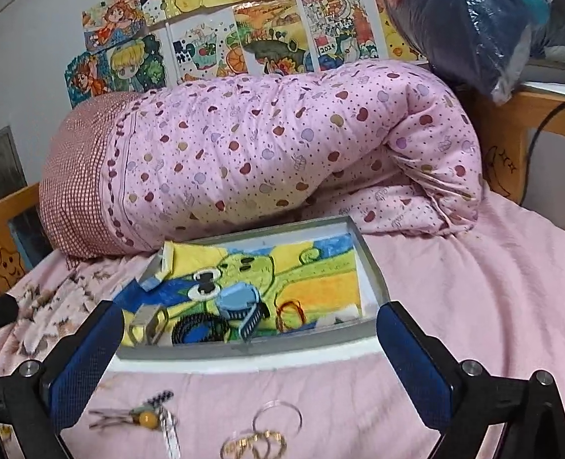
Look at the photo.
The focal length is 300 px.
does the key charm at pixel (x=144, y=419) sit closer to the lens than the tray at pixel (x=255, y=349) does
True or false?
true
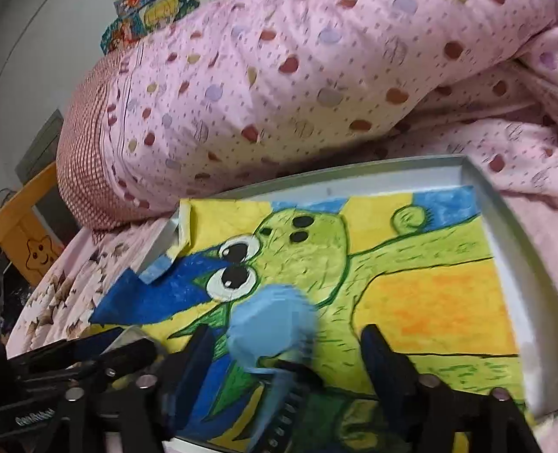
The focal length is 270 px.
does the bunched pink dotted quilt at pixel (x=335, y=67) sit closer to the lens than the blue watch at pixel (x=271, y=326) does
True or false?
false
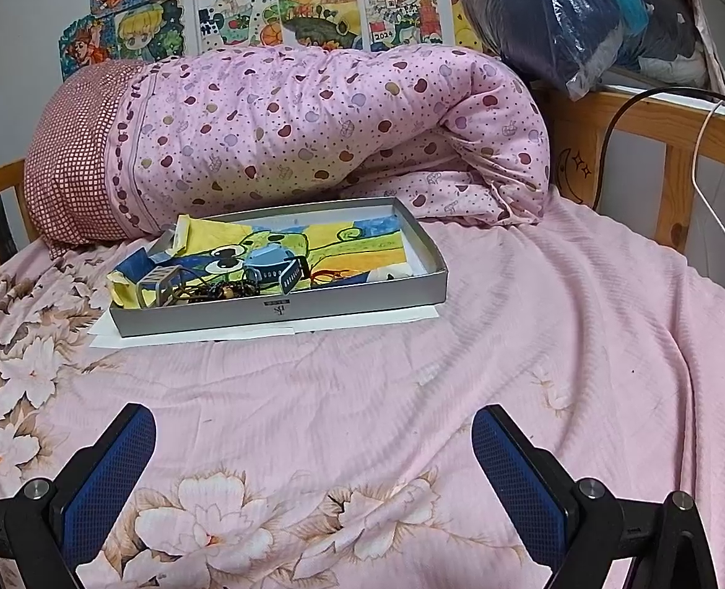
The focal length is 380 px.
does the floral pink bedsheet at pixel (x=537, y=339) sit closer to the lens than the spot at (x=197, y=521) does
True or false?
false
